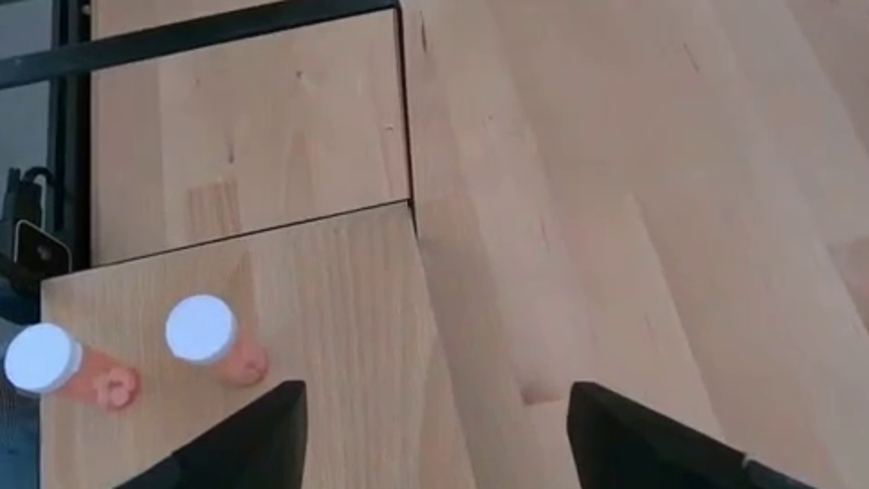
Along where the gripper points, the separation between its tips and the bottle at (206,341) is 0.11 m.
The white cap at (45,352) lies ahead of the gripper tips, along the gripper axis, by 0.11 m.
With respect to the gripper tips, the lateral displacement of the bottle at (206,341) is 0.08 m left.
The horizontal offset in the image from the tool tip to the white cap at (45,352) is 0.15 m left.
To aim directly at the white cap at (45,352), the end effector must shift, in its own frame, down.
